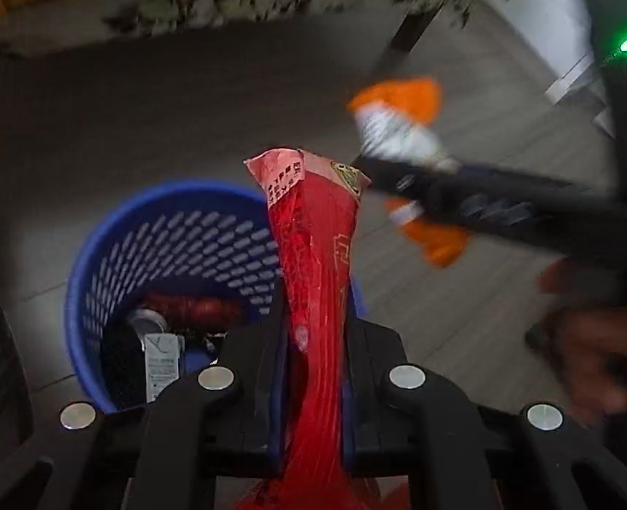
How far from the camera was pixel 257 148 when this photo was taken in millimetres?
762

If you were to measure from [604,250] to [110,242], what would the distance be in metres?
0.35

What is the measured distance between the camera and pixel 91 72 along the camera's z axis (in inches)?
26.83

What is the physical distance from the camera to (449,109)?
1077 millimetres

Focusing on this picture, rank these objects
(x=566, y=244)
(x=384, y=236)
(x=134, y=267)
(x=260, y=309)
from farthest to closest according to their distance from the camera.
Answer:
(x=384, y=236), (x=260, y=309), (x=134, y=267), (x=566, y=244)

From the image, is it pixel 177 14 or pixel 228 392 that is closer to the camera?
pixel 228 392

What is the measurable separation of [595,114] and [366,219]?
147.0 centimetres

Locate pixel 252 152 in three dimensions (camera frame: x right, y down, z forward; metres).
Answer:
(-0.106, -0.176, 0.756)

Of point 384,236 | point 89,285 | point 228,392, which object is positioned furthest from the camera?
point 384,236

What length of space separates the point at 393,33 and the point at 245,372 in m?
1.27

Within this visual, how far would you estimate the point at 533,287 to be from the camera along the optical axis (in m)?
0.91

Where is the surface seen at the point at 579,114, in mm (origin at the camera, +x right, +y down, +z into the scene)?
(1072, -525, 1493)

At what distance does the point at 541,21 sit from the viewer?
1.35 m

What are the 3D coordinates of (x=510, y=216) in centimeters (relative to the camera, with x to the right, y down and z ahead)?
(6.5, -1.1, 13.7)

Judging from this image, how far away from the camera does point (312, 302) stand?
0.336 ft

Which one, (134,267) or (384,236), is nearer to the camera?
(134,267)

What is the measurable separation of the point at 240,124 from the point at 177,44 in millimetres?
234

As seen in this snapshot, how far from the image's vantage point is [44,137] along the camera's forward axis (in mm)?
599

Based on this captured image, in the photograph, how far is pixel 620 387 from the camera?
15.0 cm

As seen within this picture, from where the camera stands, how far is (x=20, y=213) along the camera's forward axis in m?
0.54

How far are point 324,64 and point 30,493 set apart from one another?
3.324 ft

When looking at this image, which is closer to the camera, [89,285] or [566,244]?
[566,244]

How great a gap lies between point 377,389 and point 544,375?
881 mm
